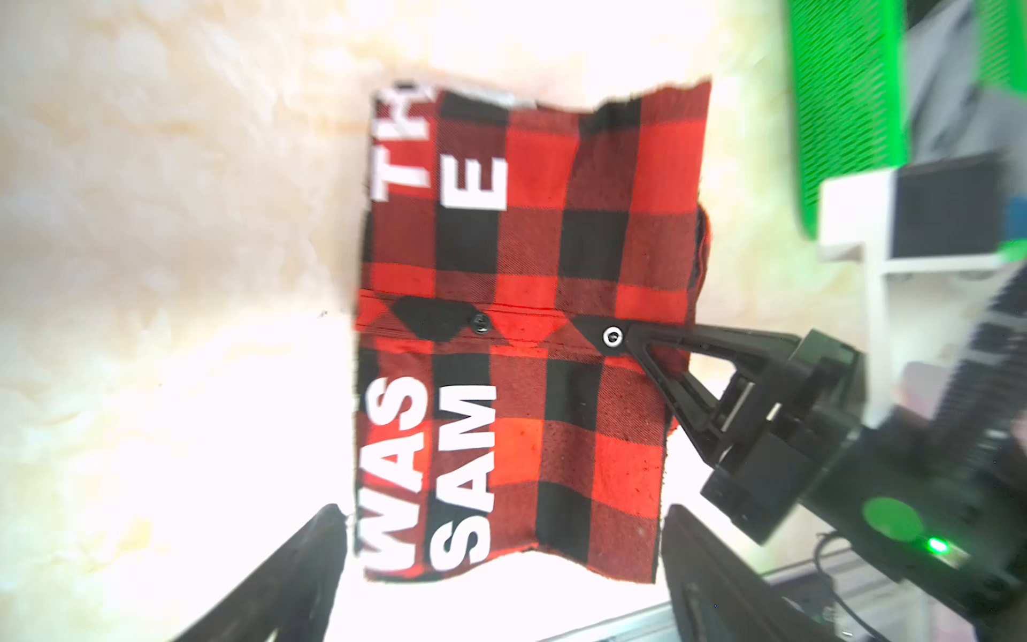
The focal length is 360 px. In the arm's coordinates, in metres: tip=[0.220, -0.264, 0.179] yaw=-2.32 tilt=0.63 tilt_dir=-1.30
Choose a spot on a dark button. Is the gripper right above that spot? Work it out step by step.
Dark button: at (479, 322)
Going straight down, the gripper lands at: (417, 419)
Error right in the image ≈ 0.037 m
Error up in the image ≈ 0.058 m
Image right, in the arm's axes = (cos(yaw), sin(yaw)) = (cos(-2.32), sin(-2.32)) = (-0.681, -0.732)
Image up, in the arm's axes = (-sin(yaw), cos(yaw)) = (0.732, -0.681)
Move = error right * image right + error up * image up = 0.037 * (-0.681, -0.732) + 0.058 * (0.732, -0.681) = (0.017, -0.067) m
Target = tip + move = (0.220, -0.264) + (0.017, -0.067) = (0.237, -0.331) m
Length of the move = sqrt(0.017^2 + (-0.067)^2) = 0.069 m
Lined up (within 0.02 m)? 0.069 >= 0.02, so no
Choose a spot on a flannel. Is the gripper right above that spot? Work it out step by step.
Flannel: at (536, 221)
Going straight down, the gripper lands at: (417, 419)
Error right in the image ≈ 0.069 m
Error up in the image ≈ 0.119 m
Image right, in the arm's axes = (cos(yaw), sin(yaw)) = (cos(-2.32), sin(-2.32)) = (-0.681, -0.732)
Image up, in the arm's axes = (-sin(yaw), cos(yaw)) = (0.732, -0.681)
Move = error right * image right + error up * image up = 0.069 * (-0.681, -0.732) + 0.119 * (0.732, -0.681) = (0.040, -0.132) m
Target = tip + move = (0.220, -0.264) + (0.040, -0.132) = (0.260, -0.396) m
Length of the move = sqrt(0.040^2 + (-0.132)^2) = 0.138 m
Lined up (within 0.02 m)? 0.138 >= 0.02, so no
